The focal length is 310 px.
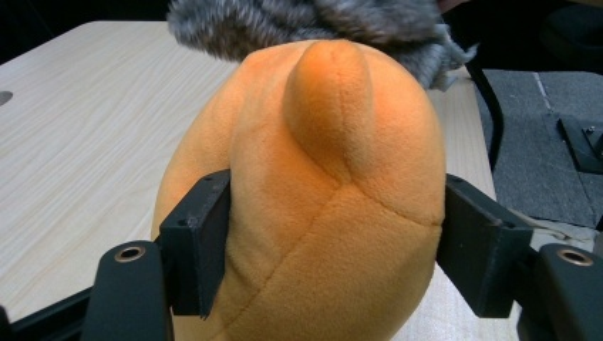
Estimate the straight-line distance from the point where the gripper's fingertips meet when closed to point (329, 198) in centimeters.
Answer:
4.5

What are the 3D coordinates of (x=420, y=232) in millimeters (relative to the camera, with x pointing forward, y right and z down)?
(70, 27, 14)

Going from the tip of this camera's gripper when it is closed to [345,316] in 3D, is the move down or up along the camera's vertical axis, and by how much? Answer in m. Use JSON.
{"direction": "down", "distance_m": 0.026}

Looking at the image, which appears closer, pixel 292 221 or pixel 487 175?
pixel 292 221

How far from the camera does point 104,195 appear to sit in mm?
231

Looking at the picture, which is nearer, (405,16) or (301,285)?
(301,285)

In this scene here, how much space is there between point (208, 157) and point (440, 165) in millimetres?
64

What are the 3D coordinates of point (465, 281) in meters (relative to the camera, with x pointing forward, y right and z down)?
(0.074, 0.039, 0.027)

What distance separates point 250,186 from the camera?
2.95 inches

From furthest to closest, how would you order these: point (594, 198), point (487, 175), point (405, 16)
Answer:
point (594, 198) → point (487, 175) → point (405, 16)

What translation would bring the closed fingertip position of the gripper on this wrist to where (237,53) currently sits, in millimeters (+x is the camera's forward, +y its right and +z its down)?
(22, -37, -59)

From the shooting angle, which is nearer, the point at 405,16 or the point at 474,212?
the point at 474,212

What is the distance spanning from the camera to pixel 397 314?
77 millimetres

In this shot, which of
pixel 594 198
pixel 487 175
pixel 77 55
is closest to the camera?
pixel 487 175

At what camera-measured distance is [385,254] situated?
0.069 m

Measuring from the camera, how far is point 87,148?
27.3 centimetres

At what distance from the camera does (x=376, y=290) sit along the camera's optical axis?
0.232 ft

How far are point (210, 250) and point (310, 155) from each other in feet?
0.104

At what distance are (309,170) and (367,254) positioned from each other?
0.075ft

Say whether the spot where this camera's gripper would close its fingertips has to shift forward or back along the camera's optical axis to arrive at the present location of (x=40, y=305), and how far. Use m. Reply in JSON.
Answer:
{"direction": "forward", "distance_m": 0.061}

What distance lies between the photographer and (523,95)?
138.1cm

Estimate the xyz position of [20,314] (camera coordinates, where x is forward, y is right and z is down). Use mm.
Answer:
(171, -156, 80)

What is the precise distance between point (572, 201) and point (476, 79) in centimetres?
98.9

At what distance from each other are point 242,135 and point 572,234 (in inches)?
13.81

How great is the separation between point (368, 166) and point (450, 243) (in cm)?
3.3

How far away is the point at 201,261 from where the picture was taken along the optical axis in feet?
0.216

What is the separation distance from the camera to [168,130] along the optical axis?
0.282 meters
